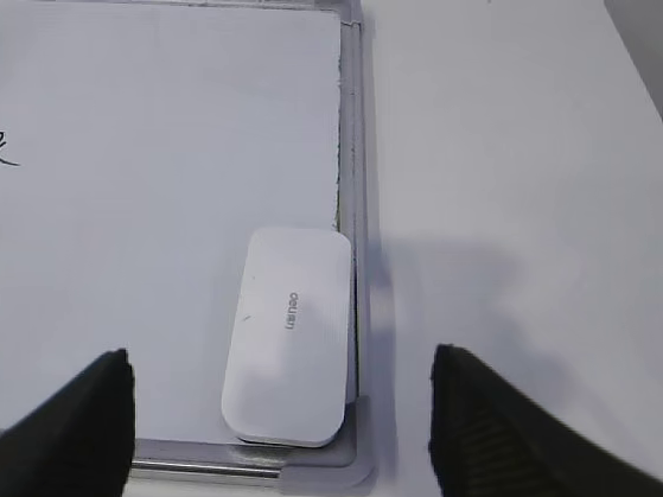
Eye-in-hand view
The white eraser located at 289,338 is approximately 6 centimeters in width.
